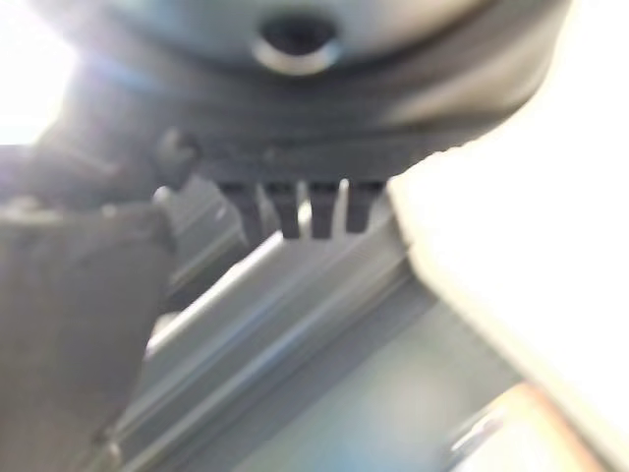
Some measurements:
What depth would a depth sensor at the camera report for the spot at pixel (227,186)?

Somewhere near 9.2 cm.

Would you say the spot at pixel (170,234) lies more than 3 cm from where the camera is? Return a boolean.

True

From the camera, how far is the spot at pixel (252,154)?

I'd say 6.6 cm.

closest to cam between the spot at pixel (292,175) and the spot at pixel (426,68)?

The spot at pixel (426,68).

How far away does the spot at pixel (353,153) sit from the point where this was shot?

Estimated at 6.8 cm.

